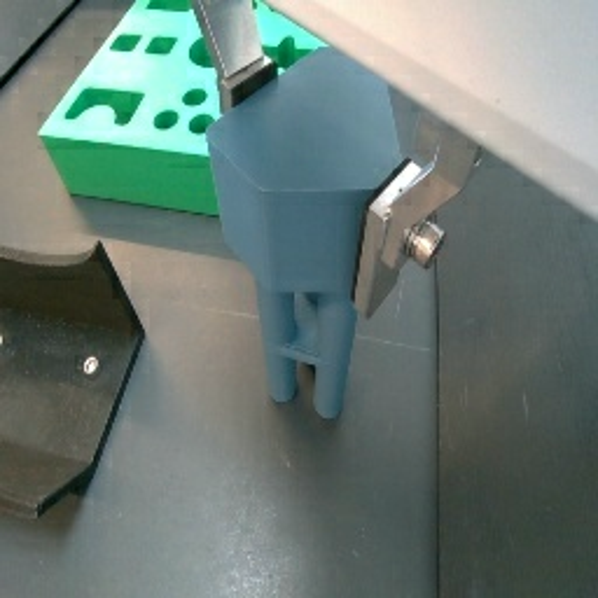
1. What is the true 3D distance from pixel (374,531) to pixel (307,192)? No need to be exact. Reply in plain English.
The distance is about 6 inches.
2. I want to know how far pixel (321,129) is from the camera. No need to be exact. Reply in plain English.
Looks like 6 inches.
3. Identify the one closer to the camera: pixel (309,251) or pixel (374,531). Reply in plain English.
I'd say pixel (309,251).
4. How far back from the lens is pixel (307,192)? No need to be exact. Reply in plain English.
About 5 inches from the camera.
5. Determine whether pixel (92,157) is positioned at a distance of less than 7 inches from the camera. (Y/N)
N
